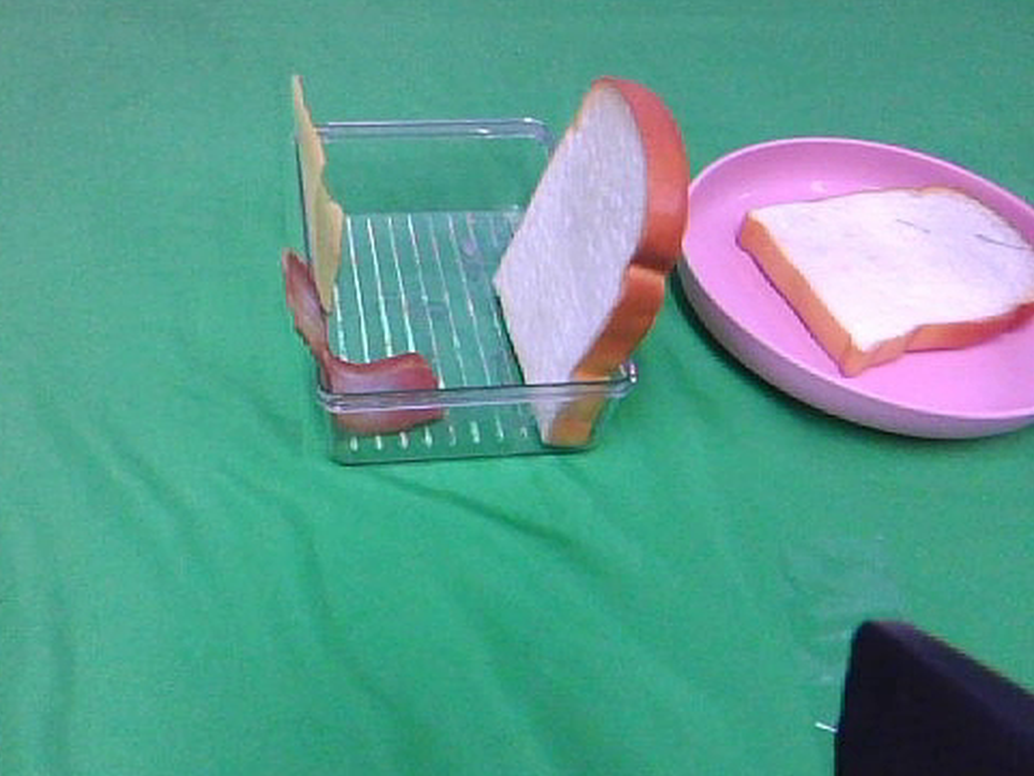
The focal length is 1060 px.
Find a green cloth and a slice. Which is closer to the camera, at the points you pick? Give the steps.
Green cloth: at (461, 719), depth: about 38.9 cm
Slice: at (891, 271), depth: about 52.3 cm
Depths: 38.9 < 52.3
Answer: green cloth
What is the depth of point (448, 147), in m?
0.572
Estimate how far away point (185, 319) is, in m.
0.514
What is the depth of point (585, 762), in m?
0.381
